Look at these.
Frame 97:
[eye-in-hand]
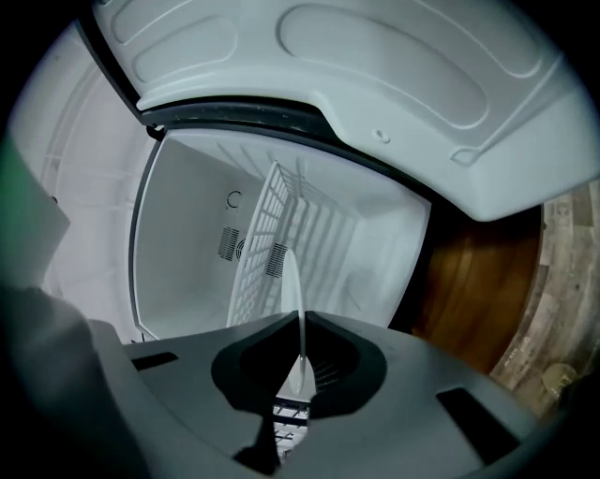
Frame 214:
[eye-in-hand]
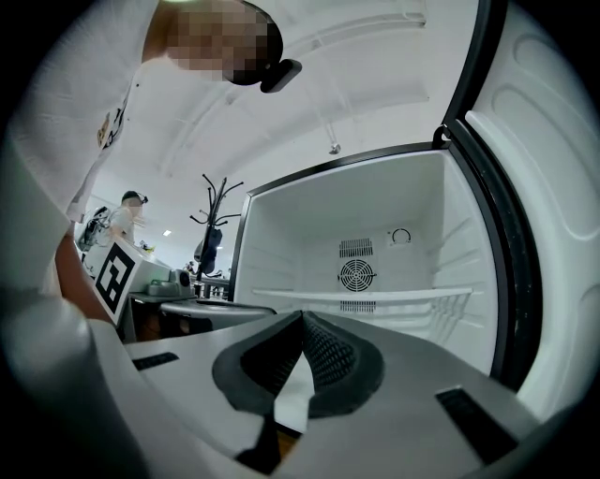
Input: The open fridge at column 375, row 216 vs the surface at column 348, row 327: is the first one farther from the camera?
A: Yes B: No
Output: A
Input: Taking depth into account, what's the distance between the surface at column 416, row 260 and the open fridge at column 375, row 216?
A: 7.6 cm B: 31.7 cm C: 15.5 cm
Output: C
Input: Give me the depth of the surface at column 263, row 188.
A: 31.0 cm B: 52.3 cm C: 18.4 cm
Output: A
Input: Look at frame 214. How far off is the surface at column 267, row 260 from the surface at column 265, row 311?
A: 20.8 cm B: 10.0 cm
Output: A
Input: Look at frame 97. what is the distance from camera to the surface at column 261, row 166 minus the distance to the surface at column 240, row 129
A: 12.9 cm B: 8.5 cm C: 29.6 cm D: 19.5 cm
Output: B
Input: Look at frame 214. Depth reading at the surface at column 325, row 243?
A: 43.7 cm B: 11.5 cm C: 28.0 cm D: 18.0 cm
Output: A
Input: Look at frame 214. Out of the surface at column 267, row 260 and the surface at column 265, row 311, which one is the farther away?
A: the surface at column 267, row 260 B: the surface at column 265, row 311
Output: A
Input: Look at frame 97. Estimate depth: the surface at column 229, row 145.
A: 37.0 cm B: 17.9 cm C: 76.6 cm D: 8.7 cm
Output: B
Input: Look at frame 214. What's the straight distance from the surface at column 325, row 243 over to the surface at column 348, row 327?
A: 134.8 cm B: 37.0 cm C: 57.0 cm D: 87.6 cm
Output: B
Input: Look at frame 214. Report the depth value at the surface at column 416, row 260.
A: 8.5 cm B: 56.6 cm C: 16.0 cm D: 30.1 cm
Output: D
